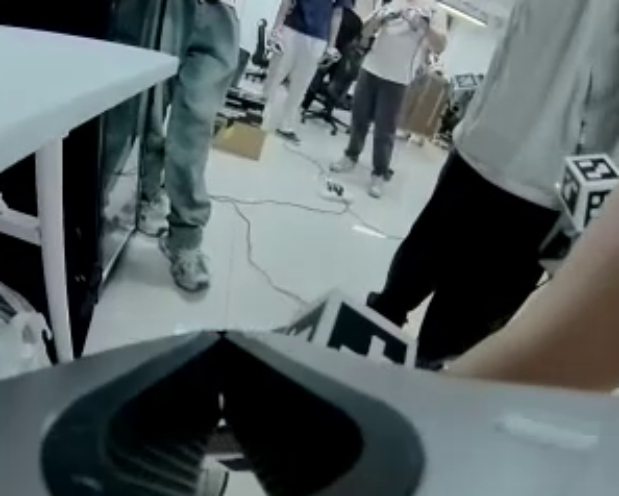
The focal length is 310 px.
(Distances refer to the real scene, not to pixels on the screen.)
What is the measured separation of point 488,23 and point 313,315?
596.6 centimetres

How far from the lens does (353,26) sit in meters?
2.880

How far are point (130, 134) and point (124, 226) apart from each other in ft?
1.003

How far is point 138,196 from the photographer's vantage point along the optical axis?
986 mm

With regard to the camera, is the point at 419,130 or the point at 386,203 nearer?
the point at 386,203

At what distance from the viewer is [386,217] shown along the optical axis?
2071mm

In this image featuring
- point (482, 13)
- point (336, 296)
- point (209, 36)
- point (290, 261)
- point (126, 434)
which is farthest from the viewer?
point (482, 13)

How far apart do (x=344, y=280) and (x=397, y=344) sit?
3.999ft

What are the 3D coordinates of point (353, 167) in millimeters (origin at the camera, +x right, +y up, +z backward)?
(369, 637, -2567)

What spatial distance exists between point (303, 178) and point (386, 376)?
2.073 metres

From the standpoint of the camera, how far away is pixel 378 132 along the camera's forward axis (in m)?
2.214

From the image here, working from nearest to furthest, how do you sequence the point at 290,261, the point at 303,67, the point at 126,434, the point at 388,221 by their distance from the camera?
the point at 126,434 < the point at 290,261 < the point at 388,221 < the point at 303,67

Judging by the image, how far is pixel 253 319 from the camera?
101.6 cm

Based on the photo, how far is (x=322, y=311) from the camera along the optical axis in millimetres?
185

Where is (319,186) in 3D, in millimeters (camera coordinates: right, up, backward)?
(76, 400, -2093)

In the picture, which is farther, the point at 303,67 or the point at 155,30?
the point at 303,67

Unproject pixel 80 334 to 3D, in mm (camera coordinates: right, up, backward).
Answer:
(-501, -225, -600)

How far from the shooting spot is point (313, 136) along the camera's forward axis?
3014 millimetres

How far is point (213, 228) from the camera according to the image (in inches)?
50.79

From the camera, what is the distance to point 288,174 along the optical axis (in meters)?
2.064

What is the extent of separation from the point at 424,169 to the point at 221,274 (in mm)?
2895

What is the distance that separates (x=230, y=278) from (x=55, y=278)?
0.765 metres

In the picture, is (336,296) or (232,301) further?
(232,301)
